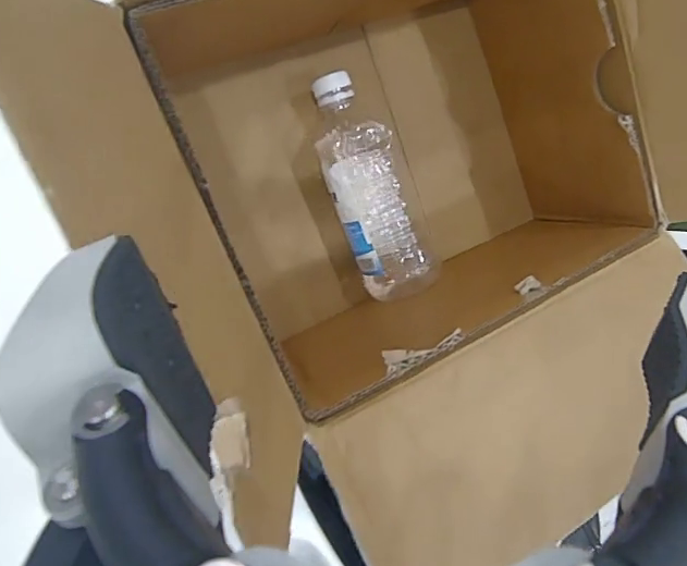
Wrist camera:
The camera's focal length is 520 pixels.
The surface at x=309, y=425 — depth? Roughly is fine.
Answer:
30 cm
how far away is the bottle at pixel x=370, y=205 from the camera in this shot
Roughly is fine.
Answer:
40 cm
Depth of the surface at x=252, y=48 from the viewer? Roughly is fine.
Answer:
39 cm
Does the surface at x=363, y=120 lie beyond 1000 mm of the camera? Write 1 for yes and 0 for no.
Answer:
0
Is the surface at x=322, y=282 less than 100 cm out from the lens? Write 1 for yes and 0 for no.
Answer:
1
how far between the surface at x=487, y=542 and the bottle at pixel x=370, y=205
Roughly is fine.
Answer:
24 cm
